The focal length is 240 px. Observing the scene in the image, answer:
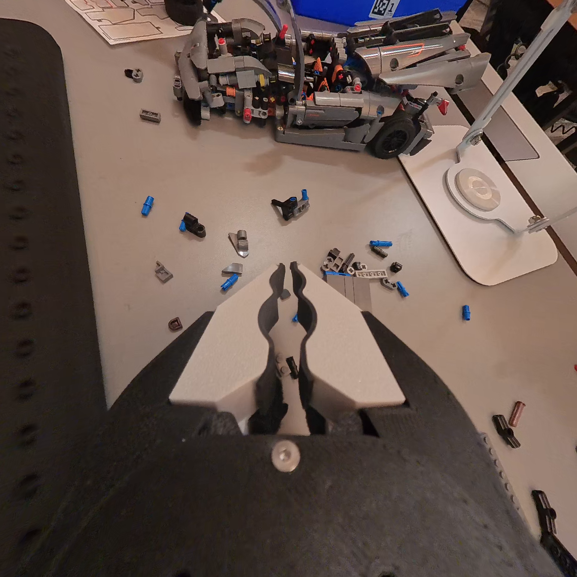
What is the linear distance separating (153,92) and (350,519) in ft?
1.104

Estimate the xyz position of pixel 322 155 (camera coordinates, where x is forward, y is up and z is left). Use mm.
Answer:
(267, 147, -38)

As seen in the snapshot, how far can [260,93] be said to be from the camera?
23.2cm

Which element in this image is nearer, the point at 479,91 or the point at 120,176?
the point at 120,176

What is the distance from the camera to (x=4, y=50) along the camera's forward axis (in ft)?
0.620

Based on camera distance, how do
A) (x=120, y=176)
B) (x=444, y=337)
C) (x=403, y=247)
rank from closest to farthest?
(x=120, y=176) → (x=444, y=337) → (x=403, y=247)

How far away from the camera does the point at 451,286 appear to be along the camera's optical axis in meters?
0.246

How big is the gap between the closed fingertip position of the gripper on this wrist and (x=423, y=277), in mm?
161

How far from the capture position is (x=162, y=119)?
229 millimetres

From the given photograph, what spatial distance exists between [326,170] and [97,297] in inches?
9.30

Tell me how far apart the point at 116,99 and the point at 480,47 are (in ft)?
8.250

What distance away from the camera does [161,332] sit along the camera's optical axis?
0.546ft

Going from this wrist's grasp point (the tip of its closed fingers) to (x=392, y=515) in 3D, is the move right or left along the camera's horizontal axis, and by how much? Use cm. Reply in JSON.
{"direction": "right", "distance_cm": 1.8}

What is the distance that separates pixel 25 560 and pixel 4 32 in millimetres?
354

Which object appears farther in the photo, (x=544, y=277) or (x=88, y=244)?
(x=544, y=277)

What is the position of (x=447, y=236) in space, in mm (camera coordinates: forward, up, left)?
(266, 58, -175)

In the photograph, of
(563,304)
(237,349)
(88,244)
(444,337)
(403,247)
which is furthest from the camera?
(563,304)

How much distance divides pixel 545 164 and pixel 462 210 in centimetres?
24.4

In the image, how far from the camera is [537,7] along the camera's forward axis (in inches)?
50.08

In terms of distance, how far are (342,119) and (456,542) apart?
11.49 inches

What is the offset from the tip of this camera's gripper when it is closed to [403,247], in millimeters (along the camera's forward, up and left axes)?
(96, 28, -117)

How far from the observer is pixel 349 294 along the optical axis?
204 mm

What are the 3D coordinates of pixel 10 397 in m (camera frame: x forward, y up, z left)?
(0.120, -0.054, 0.137)

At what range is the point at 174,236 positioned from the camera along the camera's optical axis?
0.193 m

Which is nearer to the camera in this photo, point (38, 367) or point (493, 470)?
point (493, 470)

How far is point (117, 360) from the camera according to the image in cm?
15.5

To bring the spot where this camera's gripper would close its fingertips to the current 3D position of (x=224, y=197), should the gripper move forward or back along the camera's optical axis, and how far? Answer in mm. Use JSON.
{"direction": "forward", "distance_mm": 65}
